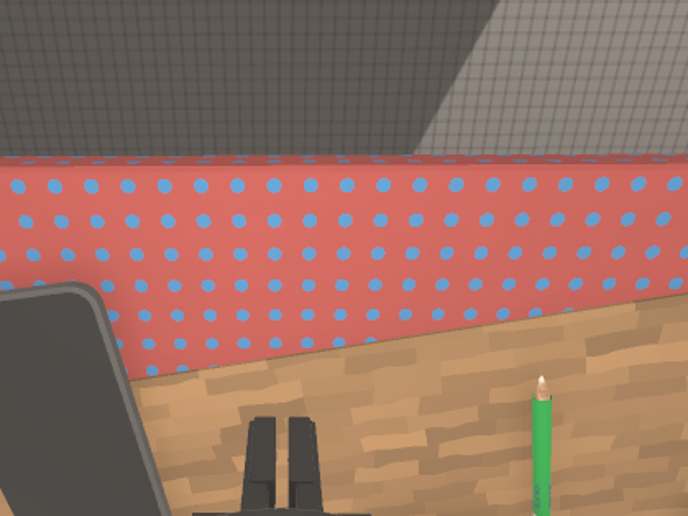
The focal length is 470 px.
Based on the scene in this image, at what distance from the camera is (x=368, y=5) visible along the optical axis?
1.00m

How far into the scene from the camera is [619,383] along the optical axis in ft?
0.75

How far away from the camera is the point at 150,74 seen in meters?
0.98

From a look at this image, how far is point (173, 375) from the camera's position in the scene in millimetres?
199

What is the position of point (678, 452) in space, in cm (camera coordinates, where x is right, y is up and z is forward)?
(16.1, -9.5, 25.0)

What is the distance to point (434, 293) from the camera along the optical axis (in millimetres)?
202

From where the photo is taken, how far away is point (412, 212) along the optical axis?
0.617ft

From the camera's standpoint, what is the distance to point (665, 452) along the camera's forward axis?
9.79 inches

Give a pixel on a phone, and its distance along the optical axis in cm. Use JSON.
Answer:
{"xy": [53, 418], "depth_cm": 18.9}

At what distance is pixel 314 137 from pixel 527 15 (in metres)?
0.50

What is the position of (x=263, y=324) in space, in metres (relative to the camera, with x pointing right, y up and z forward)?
(-0.035, -0.029, 0.197)

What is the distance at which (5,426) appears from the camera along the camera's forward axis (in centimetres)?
18.8

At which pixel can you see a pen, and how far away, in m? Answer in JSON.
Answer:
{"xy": [542, 474], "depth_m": 0.234}
